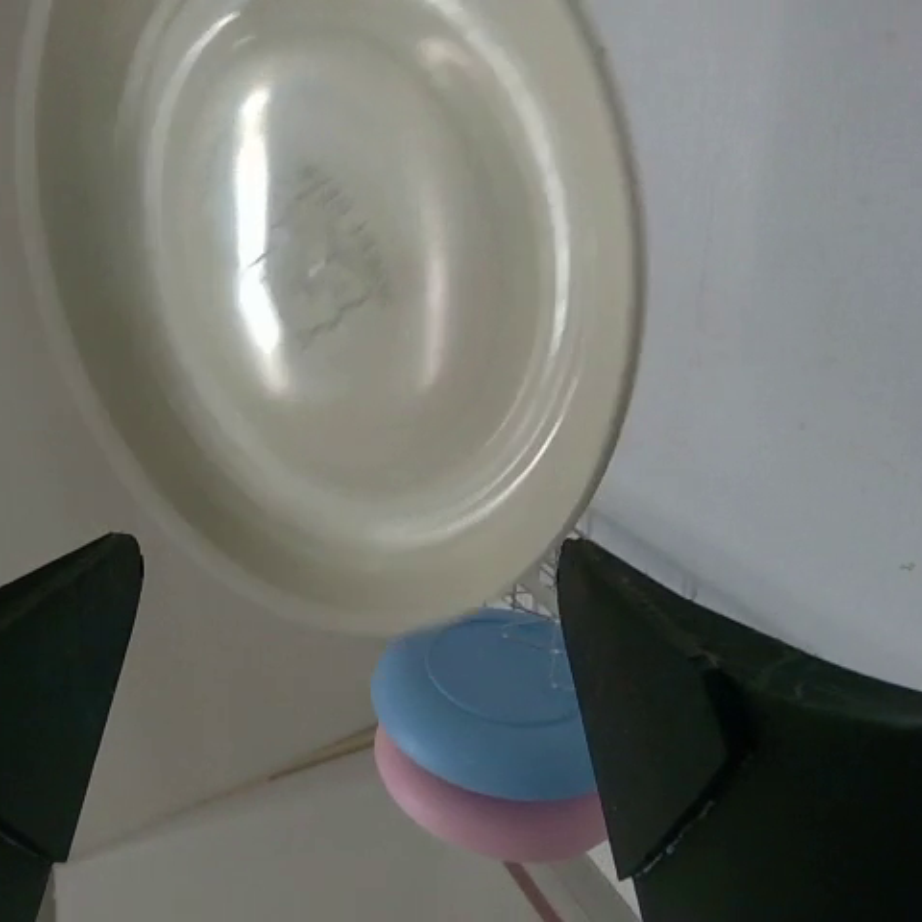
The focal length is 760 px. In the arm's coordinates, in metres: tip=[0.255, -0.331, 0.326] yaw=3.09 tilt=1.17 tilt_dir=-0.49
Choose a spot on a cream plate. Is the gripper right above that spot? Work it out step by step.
Cream plate: at (333, 248)
Going straight down, the gripper lands at: (552, 499)
Error right in the picture ≈ -0.071 m
Error up in the picture ≈ 0.042 m
Picture right, in the arm's axes = (cos(yaw), sin(yaw)) = (cos(3.09), sin(3.09)) = (-0.999, 0.052)
Picture up, in the arm's axes = (-sin(yaw), cos(yaw)) = (-0.052, -0.999)
Move = error right · picture right + error up · picture up = -0.071 · (-0.999, 0.052) + 0.042 · (-0.052, -0.999) = (0.069, -0.046) m
New position = tip + move = (0.255, -0.331) + (0.069, -0.046) = (0.324, -0.377) m
Length of the move = √(0.069² + (-0.046)²) = 0.083 m
Lined up (within 0.02 m)? 0.083 ≥ 0.02, so no
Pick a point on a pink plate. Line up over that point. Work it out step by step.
Pink plate: at (511, 830)
Going straight down, the gripper lands at: (552, 499)
Error right in the picture ≈ -0.145 m
Error up in the picture ≈ -0.365 m
Picture right, in the arm's axes = (cos(yaw), sin(yaw)) = (cos(3.09), sin(3.09)) = (-0.999, 0.052)
Picture up, in the arm's axes = (-sin(yaw), cos(yaw)) = (-0.052, -0.999)
Move = error right · picture right + error up · picture up = -0.145 · (-0.999, 0.052) + (-0.365) · (-0.052, -0.999) = (0.164, 0.357) m
New position = tip + move = (0.255, -0.331) + (0.164, 0.357) = (0.419, 0.026) m
Length of the move = √(0.164² + 0.357²) = 0.393 m
Lined up to begin with (within 0.02 m)? 0.393 ≥ 0.02, so no
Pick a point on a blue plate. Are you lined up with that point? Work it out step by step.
Blue plate: at (473, 696)
Going straight down, the gripper lands at: (552, 499)
Error right in the picture ≈ -0.204 m
Error up in the picture ≈ -0.296 m
Picture right, in the arm's axes = (cos(yaw), sin(yaw)) = (cos(3.09), sin(3.09)) = (-0.999, 0.052)
Picture up, in the arm's axes = (-sin(yaw), cos(yaw)) = (-0.052, -0.999)
Move = error right · picture right + error up · picture up = -0.204 · (-0.999, 0.052) + (-0.296) · (-0.052, -0.999) = (0.219, 0.285) m
New position = tip + move = (0.255, -0.331) + (0.219, 0.285) = (0.474, -0.046) m
Length of the move = √(0.219² + 0.285²) = 0.359 m
Lined up (within 0.02 m)? 0.359 ≥ 0.02, so no
